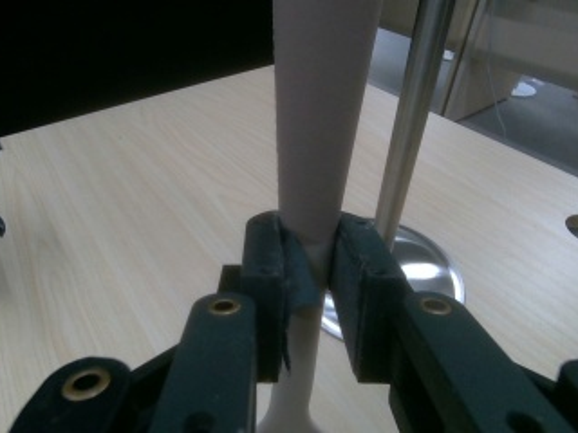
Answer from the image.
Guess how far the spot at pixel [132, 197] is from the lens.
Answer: About 41.4 cm.
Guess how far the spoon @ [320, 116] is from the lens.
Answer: About 7.2 cm.
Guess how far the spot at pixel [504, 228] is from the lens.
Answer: About 40.2 cm.
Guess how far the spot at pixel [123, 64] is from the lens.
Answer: About 86.7 cm.
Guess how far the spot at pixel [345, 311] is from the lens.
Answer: About 8.6 cm.
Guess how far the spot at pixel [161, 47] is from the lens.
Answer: About 92.6 cm.
